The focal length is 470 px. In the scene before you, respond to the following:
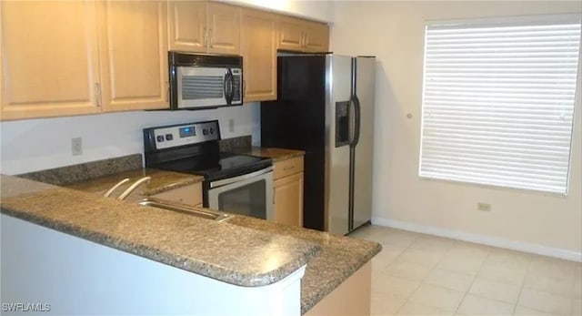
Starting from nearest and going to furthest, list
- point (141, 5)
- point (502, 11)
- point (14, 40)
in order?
point (14, 40) < point (141, 5) < point (502, 11)

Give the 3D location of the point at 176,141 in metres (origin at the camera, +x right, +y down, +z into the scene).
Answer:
(-0.88, -0.13, 3.62)

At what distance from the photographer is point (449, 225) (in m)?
4.57

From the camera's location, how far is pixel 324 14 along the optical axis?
4641 mm

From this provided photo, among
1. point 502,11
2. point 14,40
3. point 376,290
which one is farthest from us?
point 502,11

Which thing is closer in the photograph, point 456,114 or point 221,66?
point 221,66

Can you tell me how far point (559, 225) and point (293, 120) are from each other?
2.49 meters

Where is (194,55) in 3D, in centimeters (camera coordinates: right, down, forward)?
(-66, -70, 320)

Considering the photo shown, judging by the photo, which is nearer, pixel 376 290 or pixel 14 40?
pixel 14 40

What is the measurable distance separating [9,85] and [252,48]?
1976 millimetres

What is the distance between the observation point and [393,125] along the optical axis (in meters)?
4.72

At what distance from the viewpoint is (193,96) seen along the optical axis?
323 centimetres

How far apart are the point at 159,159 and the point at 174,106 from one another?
0.55m

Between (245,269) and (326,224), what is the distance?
327 cm

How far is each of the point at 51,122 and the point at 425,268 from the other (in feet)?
9.66

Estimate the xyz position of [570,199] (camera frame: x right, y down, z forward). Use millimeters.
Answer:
(2373, 355, 3973)

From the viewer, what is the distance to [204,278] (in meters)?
1.09

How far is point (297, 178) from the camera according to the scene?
420 centimetres

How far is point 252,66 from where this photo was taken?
151 inches

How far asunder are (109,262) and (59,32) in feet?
5.17

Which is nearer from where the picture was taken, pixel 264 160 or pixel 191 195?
pixel 191 195

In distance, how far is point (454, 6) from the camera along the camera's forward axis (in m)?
4.26

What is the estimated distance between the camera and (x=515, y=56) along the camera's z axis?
4062mm
